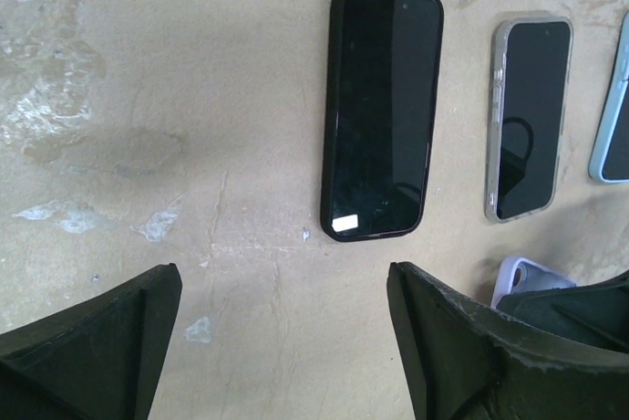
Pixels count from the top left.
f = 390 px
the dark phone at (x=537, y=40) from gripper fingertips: 10 in
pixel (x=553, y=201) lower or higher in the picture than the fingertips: higher
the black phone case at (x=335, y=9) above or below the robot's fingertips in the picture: above
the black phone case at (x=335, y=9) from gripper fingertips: 6 in
